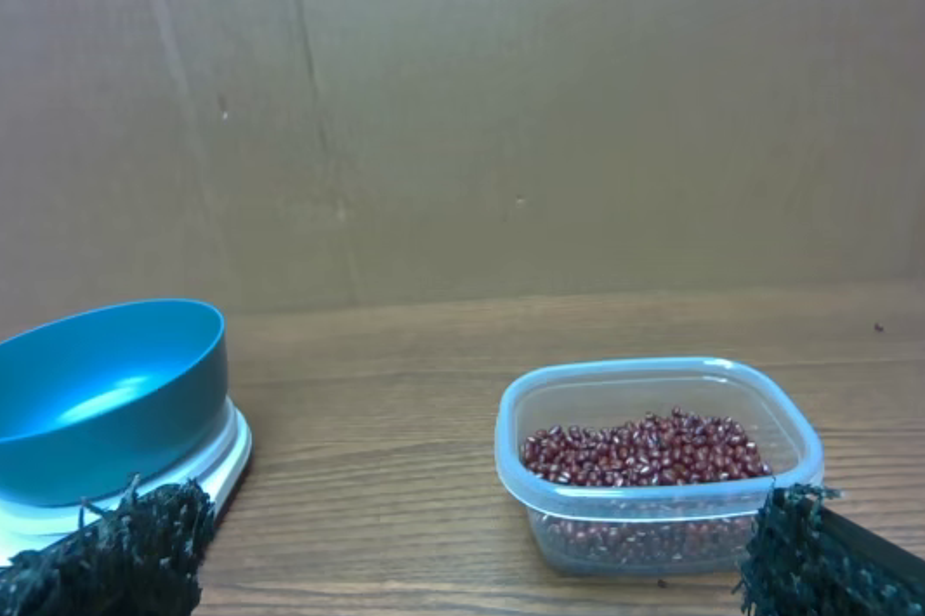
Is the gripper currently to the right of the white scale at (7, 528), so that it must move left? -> Yep.
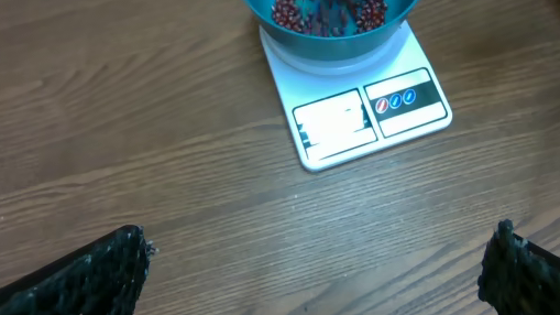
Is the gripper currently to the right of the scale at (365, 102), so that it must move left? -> Nope.
